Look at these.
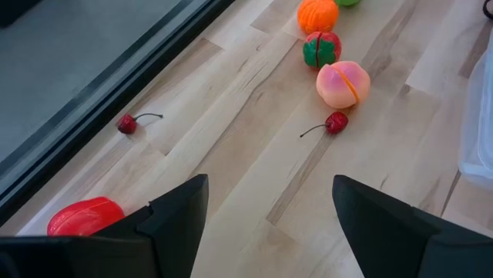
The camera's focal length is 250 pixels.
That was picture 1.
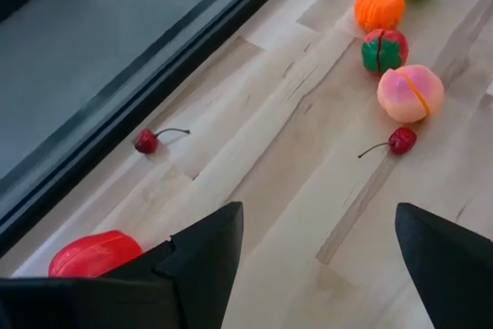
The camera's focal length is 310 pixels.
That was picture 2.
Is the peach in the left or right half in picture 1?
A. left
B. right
B. right

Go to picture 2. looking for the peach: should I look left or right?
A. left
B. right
B. right

